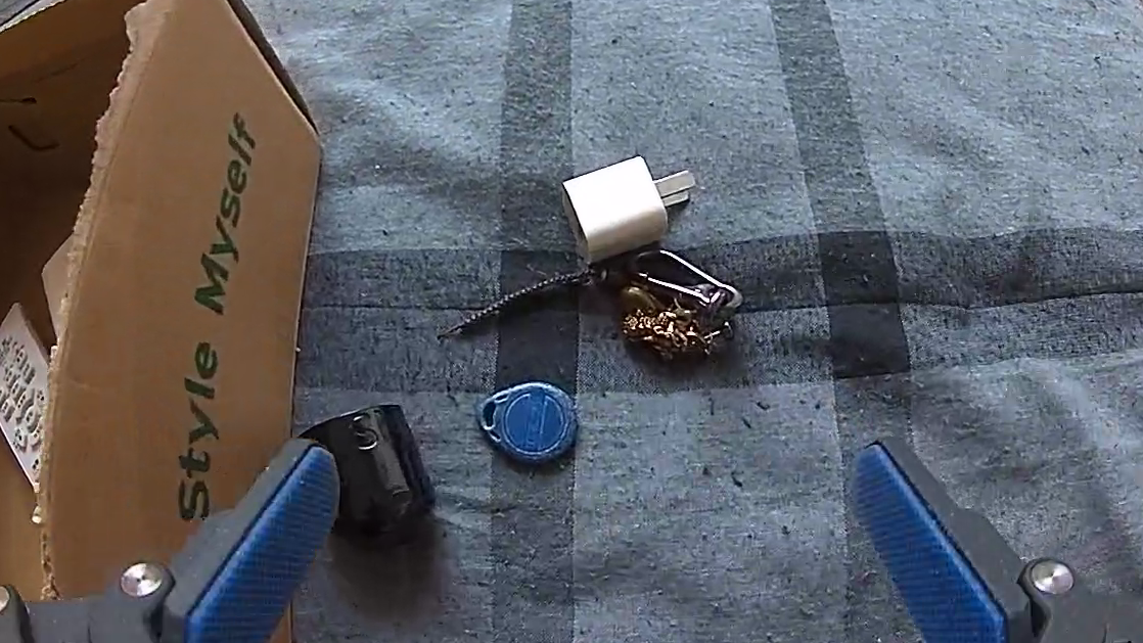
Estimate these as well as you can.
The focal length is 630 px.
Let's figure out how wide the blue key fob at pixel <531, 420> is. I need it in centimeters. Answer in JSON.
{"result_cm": 3.1}

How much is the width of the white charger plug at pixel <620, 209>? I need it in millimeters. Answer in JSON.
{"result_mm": 31}

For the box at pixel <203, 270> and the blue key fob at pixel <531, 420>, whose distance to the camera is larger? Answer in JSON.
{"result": "blue key fob"}

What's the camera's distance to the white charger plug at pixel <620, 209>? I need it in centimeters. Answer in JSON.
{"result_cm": 20.8}

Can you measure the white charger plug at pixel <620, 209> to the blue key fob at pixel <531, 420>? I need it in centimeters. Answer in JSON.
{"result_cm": 7.5}

